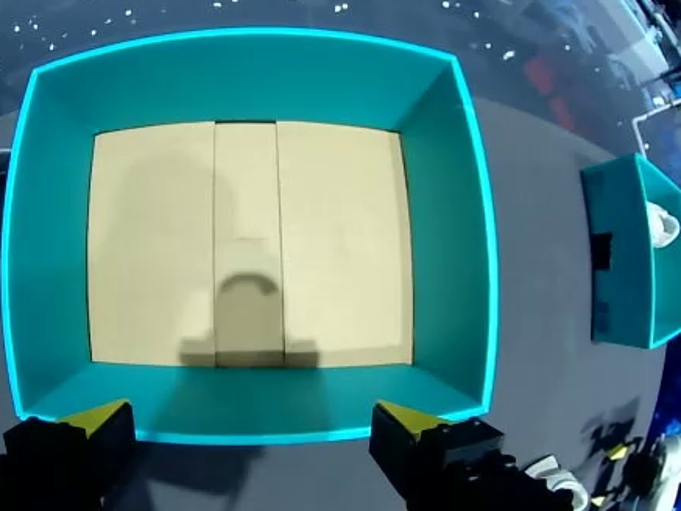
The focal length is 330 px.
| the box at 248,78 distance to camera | 25.9 centimetres |
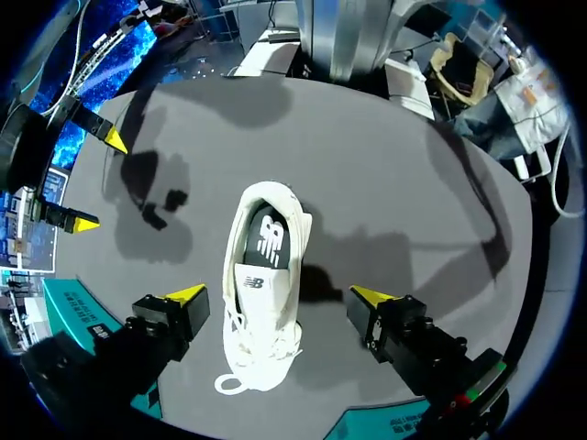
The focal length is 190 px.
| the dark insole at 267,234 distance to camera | 24.0 centimetres |
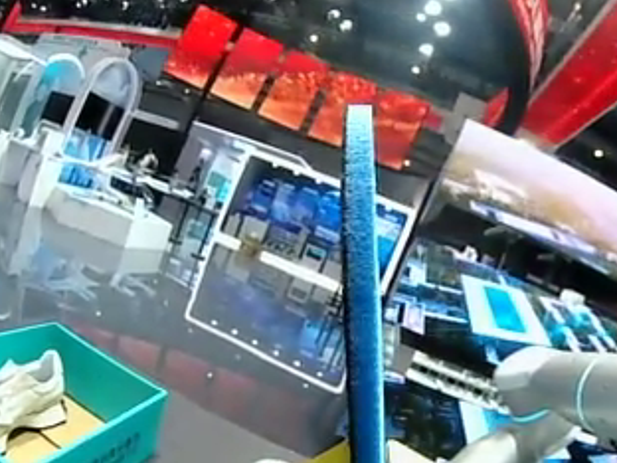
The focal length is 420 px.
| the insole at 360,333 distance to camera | 9.2 centimetres |
